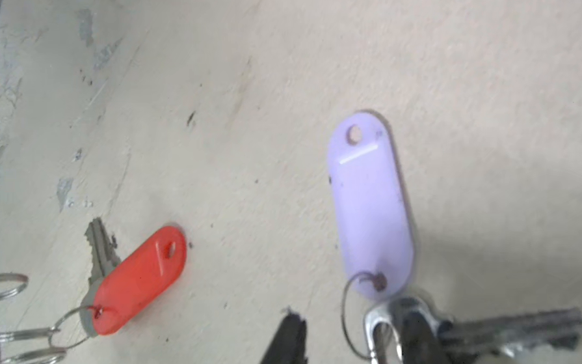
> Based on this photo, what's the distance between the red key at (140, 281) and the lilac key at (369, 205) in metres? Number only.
0.098
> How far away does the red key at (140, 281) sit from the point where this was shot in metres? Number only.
0.181
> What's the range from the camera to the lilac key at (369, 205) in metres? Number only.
0.127
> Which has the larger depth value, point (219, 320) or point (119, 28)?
point (119, 28)
